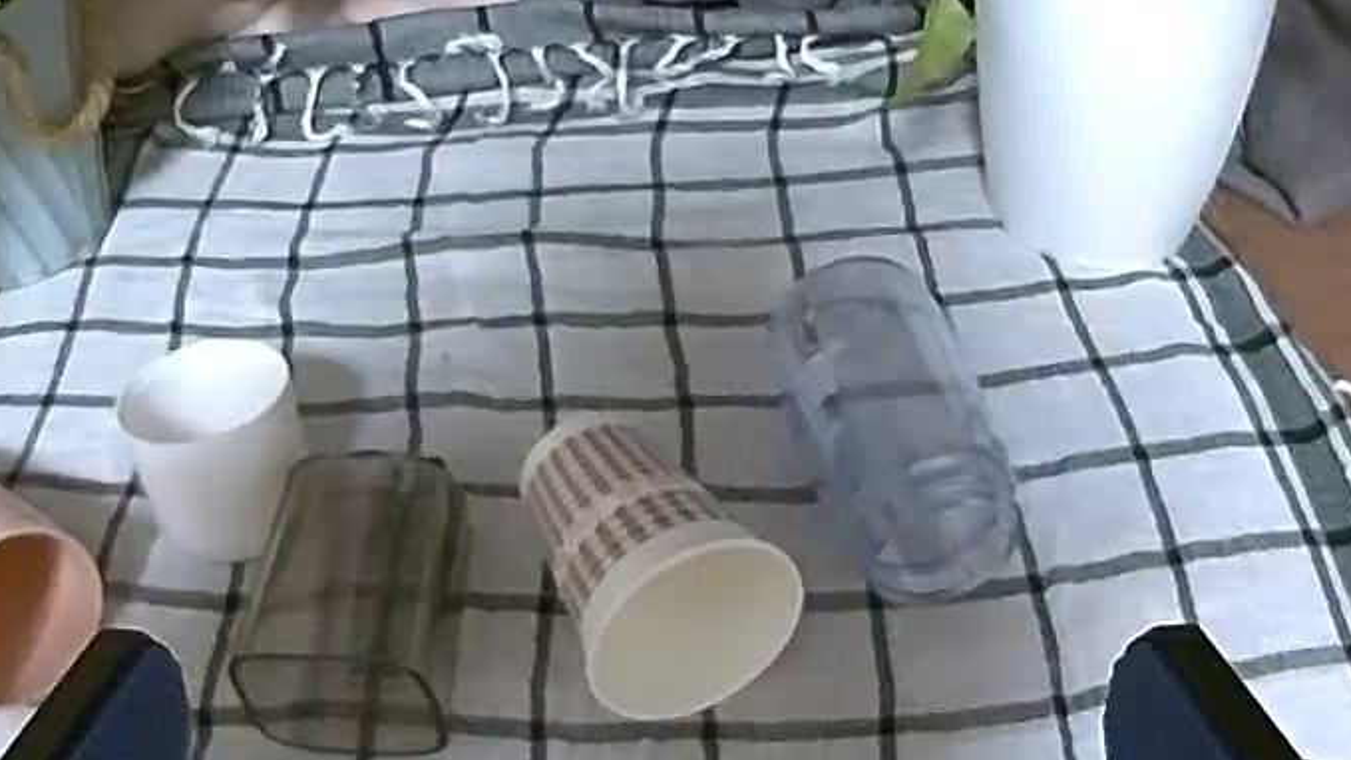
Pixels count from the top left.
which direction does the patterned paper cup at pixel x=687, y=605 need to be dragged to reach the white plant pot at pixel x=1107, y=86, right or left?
right
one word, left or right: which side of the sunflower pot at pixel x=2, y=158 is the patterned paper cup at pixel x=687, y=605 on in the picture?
right
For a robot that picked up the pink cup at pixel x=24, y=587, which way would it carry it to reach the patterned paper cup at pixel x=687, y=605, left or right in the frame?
right
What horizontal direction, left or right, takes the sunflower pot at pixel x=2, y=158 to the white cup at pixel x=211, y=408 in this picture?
right
